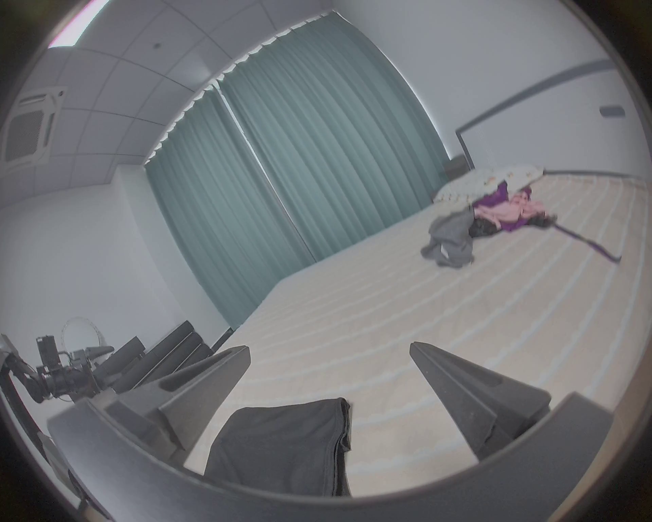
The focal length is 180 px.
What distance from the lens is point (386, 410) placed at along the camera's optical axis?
221 millimetres

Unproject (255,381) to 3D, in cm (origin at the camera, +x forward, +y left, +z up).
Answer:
(43.0, 20.3, -34.9)

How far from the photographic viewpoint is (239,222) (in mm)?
1792

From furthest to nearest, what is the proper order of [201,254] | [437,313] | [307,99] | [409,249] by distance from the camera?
1. [201,254]
2. [307,99]
3. [409,249]
4. [437,313]

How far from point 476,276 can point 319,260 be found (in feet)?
5.028

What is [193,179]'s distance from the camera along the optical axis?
5.539 ft

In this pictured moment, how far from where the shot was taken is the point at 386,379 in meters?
0.275

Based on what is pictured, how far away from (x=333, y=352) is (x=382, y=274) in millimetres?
364

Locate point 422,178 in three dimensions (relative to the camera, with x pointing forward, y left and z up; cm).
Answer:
(145.0, -92.6, 78.5)

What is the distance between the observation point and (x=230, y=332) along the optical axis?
7.270ft

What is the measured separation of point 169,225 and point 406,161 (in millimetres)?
2978

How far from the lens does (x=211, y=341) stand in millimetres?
1909

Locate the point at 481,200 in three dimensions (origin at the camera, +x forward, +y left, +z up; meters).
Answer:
(0.498, -0.574, 0.224)

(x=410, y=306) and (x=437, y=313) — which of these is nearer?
(x=437, y=313)

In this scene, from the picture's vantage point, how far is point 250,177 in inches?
63.94

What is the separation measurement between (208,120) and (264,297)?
2241mm

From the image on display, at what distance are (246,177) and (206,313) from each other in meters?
1.782

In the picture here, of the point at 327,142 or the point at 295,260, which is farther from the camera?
the point at 295,260

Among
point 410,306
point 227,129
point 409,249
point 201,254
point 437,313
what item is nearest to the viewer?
point 437,313

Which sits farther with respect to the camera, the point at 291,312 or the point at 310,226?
the point at 310,226

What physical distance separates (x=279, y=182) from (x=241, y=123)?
2.636 ft

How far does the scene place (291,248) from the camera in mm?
1818

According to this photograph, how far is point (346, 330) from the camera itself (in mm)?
469
